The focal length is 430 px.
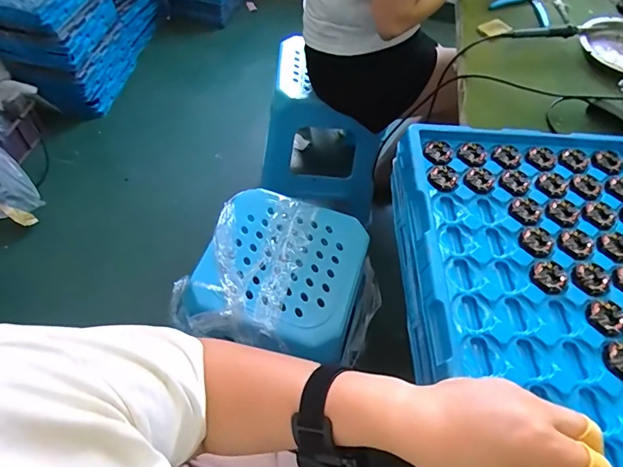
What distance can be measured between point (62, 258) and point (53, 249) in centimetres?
4.2

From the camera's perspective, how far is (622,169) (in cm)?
48.9

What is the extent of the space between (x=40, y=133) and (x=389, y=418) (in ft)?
5.714

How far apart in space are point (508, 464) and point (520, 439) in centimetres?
1.7

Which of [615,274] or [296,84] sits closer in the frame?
[615,274]

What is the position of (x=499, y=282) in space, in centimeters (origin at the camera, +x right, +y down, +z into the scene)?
(17.5, 4.5, 40.5)

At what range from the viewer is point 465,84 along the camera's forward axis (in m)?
0.655

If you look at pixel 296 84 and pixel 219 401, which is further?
pixel 296 84

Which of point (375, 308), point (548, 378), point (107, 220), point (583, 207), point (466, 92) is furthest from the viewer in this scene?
point (107, 220)

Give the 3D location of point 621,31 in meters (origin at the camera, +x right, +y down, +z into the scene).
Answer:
(0.544, -0.355, 0.748)

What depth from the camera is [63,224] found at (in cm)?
137.7

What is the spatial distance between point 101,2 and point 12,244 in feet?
3.085

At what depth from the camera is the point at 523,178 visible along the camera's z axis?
472 millimetres

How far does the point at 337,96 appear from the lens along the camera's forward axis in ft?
3.722

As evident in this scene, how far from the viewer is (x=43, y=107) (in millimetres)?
1549

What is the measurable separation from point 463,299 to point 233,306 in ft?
1.423

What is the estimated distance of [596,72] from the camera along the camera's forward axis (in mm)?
700

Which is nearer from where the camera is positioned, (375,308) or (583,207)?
(583,207)

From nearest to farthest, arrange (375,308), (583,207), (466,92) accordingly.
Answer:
(583,207) → (466,92) → (375,308)

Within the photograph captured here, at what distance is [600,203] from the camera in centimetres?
46.1

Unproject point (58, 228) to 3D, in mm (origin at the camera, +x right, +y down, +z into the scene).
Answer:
(-832, -17, 1378)

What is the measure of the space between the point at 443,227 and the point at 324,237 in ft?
1.371

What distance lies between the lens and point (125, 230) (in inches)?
58.46
